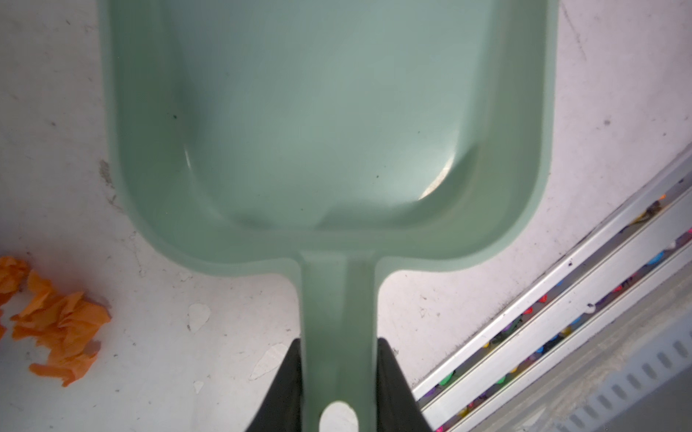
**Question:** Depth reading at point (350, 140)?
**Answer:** 104 mm

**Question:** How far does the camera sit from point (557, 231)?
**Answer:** 130 mm

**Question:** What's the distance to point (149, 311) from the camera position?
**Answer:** 126 mm

